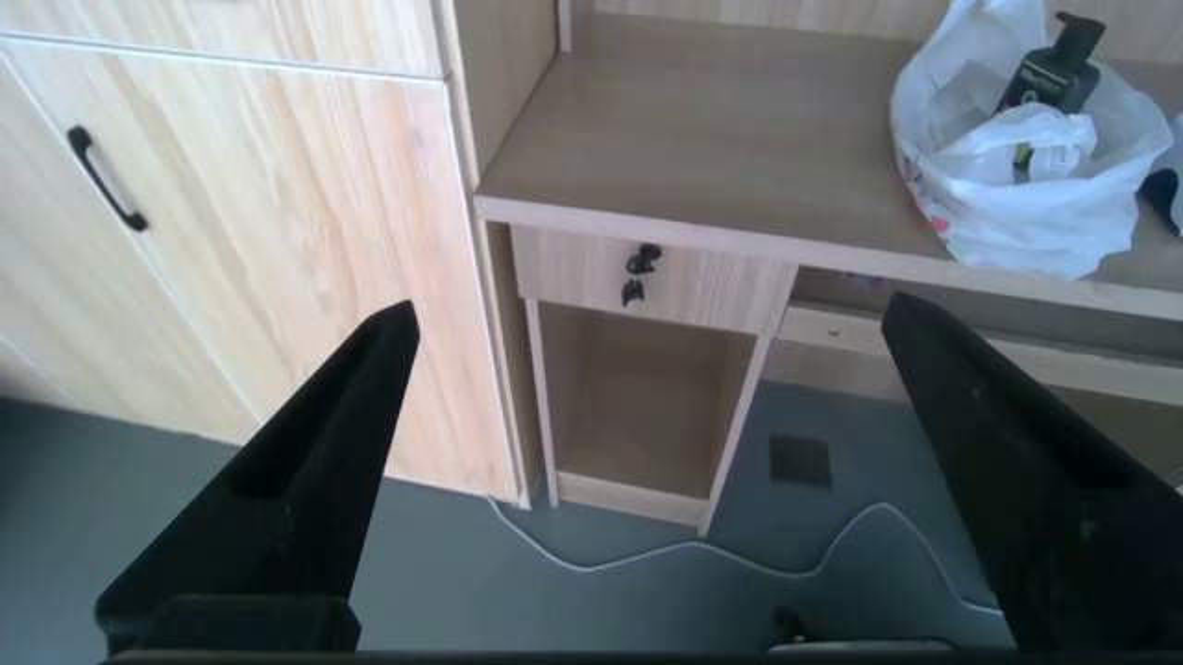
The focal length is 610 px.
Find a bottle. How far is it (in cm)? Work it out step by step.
Position in the image: (1058, 80)
Endpoints: (1027, 55), (1091, 91)
Size in pixels = √((1091 - 1027)² + (91 - 55)²) = 73 px
Actual size ≈ 6.3 cm
Distance = focal length · actual size / size in pixels = 610 · 6.3 / 73 = 52.6 cm
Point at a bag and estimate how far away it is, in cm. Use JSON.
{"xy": [1041, 224], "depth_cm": 46.8}
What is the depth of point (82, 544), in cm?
97.5
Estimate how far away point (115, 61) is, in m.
0.521
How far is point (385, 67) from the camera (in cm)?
48.1
